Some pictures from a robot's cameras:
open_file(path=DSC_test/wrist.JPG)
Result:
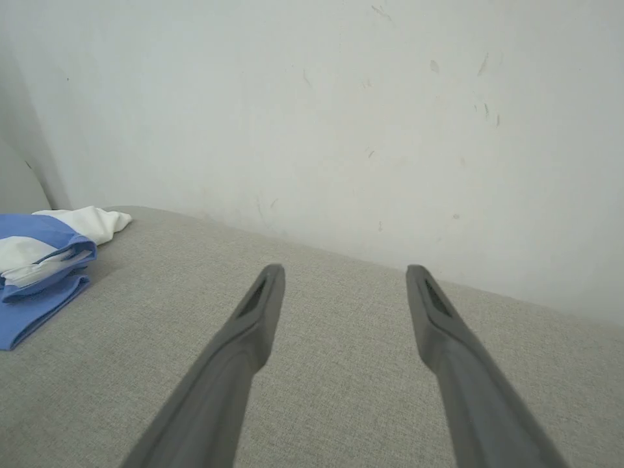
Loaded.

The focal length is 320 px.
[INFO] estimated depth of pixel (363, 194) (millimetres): 568
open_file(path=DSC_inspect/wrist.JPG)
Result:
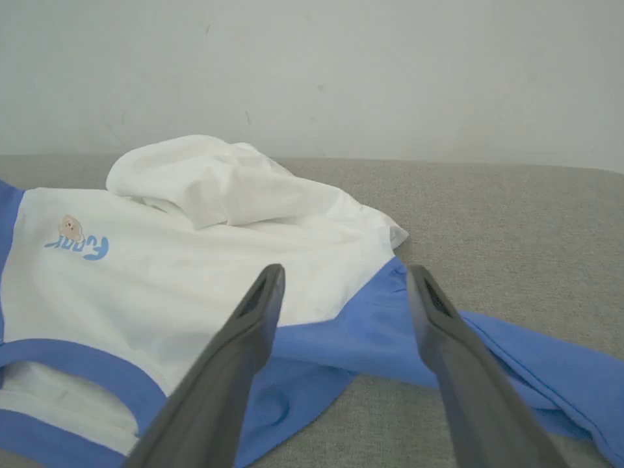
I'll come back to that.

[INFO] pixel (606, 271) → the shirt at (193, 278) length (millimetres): 313
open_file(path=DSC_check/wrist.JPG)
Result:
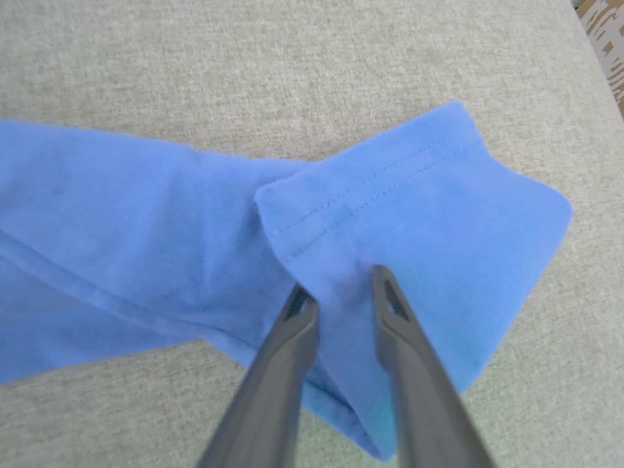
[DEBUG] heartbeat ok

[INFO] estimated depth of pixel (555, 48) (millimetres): 152
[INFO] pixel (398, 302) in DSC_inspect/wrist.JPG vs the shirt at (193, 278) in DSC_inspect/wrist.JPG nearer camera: pixel (398, 302) in DSC_inspect/wrist.JPG
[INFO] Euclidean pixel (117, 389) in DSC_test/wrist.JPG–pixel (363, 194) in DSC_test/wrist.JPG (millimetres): 435
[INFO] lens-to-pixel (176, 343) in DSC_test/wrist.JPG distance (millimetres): 303
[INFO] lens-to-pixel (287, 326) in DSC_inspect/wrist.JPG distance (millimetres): 179
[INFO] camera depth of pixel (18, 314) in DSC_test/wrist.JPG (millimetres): 342
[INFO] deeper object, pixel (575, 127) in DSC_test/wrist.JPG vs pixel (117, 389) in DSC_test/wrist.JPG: pixel (575, 127) in DSC_test/wrist.JPG
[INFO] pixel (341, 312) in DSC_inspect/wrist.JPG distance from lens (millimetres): 186
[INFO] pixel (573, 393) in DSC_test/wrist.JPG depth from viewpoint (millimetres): 249
